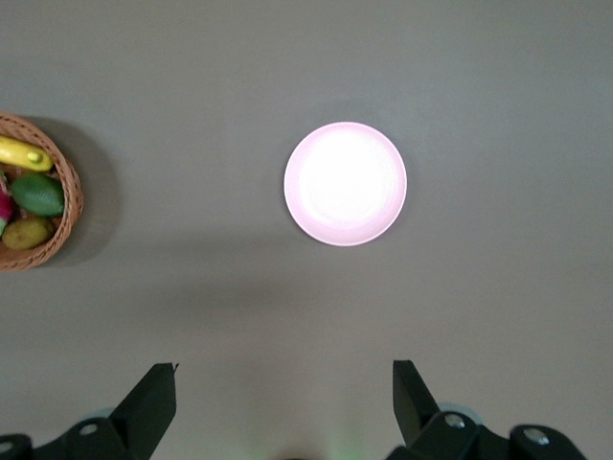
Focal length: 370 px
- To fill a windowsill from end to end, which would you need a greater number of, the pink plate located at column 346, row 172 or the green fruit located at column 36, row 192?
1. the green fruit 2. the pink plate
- 1
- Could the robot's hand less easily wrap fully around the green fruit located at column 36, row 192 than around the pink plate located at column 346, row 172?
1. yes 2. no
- 2
